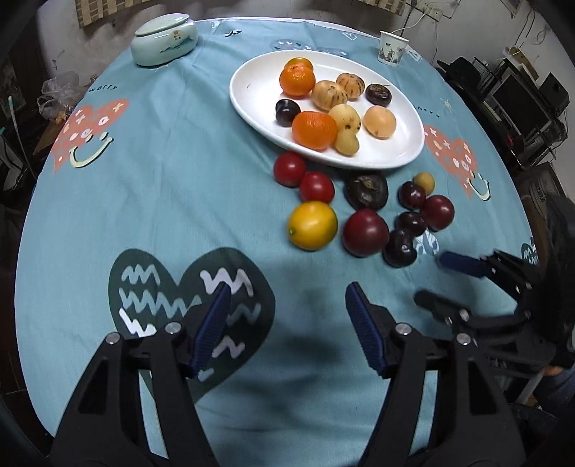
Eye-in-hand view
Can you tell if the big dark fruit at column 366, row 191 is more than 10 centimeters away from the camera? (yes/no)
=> yes
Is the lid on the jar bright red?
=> No, it's pale green.
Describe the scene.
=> A table covered with a patterned cloth holds an oval dish of assorted fruit-like items, with more of them lying loose nearby. A lidded jar and a small cup stand near the far edge. Black robotic fingers reach in from the bottom and right.
